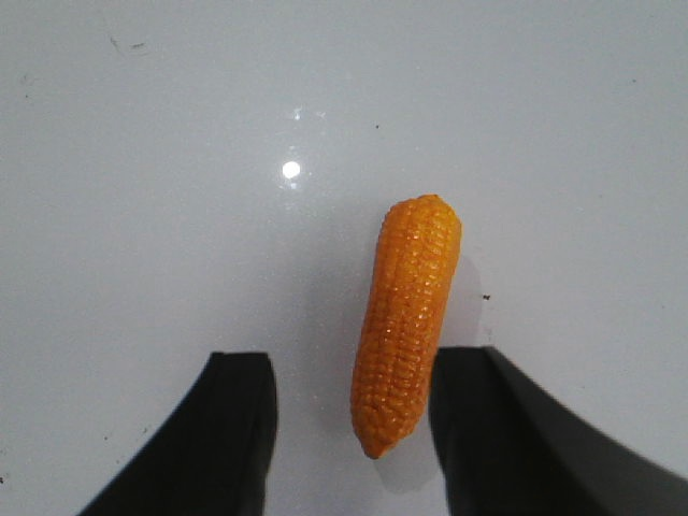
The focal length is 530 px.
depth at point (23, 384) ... 32.2cm
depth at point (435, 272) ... 26.4cm
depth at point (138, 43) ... 40.6cm
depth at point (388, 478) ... 27.7cm
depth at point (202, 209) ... 34.8cm
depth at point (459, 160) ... 33.5cm
